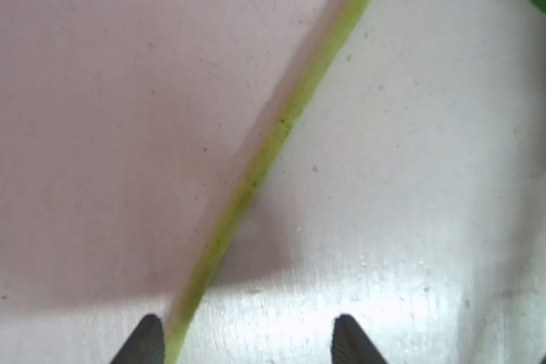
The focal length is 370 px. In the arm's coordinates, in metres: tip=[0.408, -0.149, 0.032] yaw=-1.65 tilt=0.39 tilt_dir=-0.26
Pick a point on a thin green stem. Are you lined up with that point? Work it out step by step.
Thin green stem: at (344, 23)
Where the gripper would land: (238, 297)
Gap right in the picture ≈ 0.030 m
Gap up in the picture ≈ 0.079 m
Picture right, in the arm's axes = (cos(yaw), sin(yaw)) = (cos(-1.65), sin(-1.65)) = (-0.079, -0.997)
Picture up, in the arm's axes = (-sin(yaw), cos(yaw)) = (0.997, -0.079)
Move = gap right × picture right + gap up × picture up = 0.030 × (-0.079, -0.997) + 0.079 × (0.997, -0.079) = (0.076, -0.036) m
New position = tip + move = (0.408, -0.149) + (0.076, -0.036) = (0.484, -0.185) m
Distance to move = √(0.076² + (-0.036)²) = 0.084 m
Lined up (within 0.02 m)? 0.084 ≥ 0.02, so no
